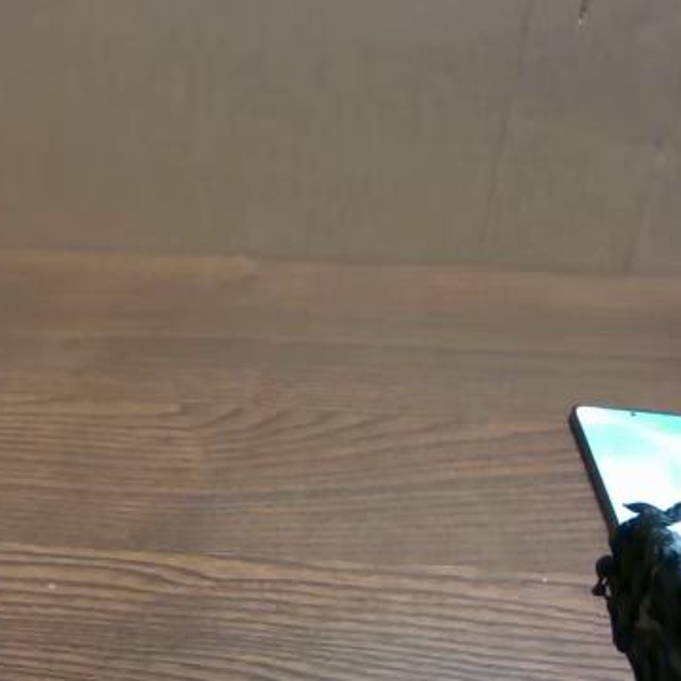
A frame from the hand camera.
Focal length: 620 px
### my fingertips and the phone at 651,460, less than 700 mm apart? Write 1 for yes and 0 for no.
1

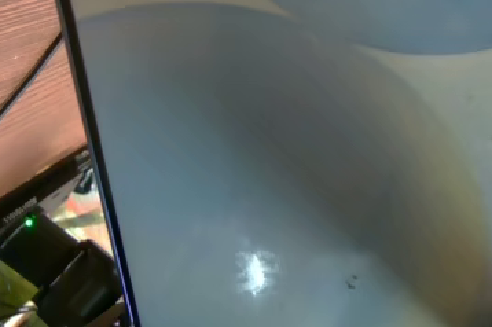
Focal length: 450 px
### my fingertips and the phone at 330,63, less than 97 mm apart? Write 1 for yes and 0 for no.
1

